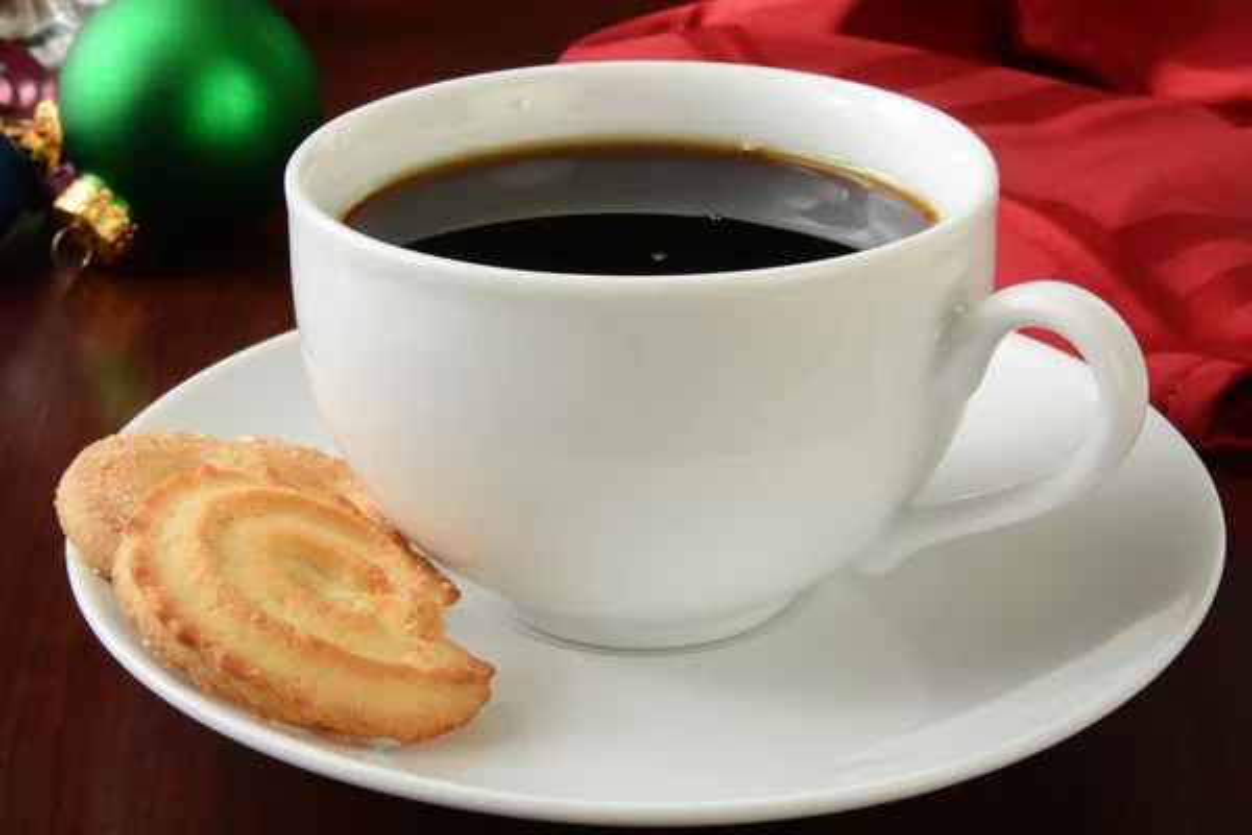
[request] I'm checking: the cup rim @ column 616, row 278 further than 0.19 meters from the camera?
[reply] Yes.
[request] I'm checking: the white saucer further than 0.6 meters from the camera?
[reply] No.
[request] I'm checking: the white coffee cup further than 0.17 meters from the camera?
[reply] Yes.
